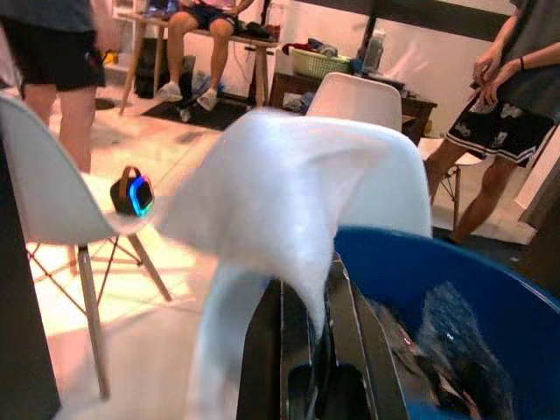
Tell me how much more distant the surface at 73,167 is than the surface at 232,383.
3.8 inches.
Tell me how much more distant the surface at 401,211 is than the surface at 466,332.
5.0 inches.
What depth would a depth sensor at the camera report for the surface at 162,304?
45.5 inches.
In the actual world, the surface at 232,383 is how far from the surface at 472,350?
12.1 inches.
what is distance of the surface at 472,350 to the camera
16.3 inches.
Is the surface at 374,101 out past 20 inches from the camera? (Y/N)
Y.
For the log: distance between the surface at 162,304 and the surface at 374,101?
36.7 inches.
